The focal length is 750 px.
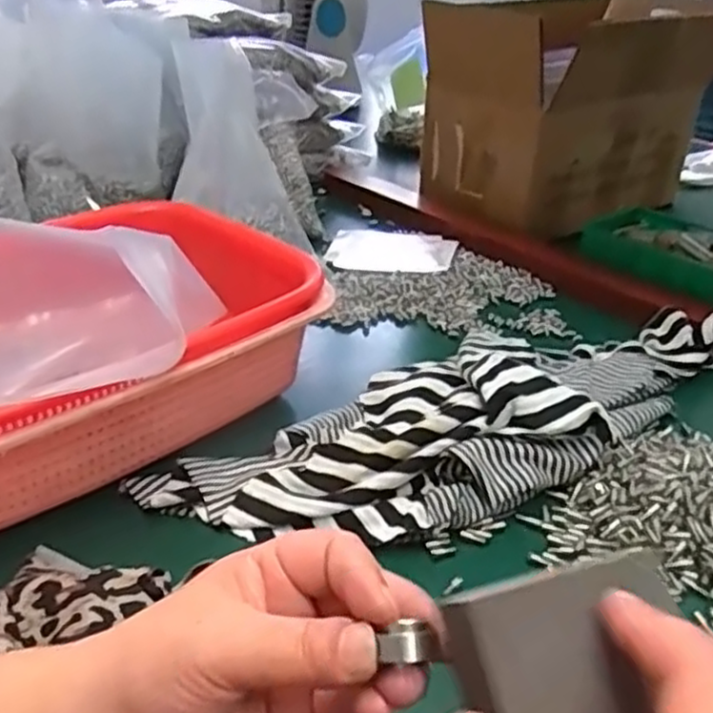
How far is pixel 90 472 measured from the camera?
1.325 feet

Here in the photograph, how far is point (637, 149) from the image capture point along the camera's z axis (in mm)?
811

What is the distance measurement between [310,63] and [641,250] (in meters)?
0.459

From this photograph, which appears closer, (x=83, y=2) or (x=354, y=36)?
(x=83, y=2)

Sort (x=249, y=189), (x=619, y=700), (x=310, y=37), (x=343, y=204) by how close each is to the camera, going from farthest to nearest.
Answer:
(x=310, y=37), (x=343, y=204), (x=249, y=189), (x=619, y=700)

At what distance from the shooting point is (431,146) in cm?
84.7

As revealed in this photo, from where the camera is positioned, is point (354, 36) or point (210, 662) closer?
point (210, 662)

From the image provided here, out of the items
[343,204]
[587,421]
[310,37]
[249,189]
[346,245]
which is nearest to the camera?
[587,421]

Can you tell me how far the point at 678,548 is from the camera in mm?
396

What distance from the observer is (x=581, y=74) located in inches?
27.29

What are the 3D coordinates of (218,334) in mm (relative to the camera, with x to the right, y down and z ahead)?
(-78, -13, 424)

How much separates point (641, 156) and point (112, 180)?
55.7 centimetres

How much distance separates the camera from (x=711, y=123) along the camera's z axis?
183.2 cm

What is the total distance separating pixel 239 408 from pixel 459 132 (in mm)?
454

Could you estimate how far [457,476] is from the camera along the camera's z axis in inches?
16.99

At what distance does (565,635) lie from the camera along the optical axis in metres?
0.218

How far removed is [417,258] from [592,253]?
0.165m

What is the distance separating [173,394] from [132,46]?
558 millimetres

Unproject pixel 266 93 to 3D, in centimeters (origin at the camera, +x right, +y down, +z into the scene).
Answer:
(-9.6, -28.0, 79.8)

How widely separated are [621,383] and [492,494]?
15.4 centimetres

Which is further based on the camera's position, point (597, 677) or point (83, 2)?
point (83, 2)

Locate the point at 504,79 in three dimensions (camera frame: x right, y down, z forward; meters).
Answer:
(0.145, -0.270, 0.731)

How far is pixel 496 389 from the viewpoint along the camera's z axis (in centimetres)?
43.8
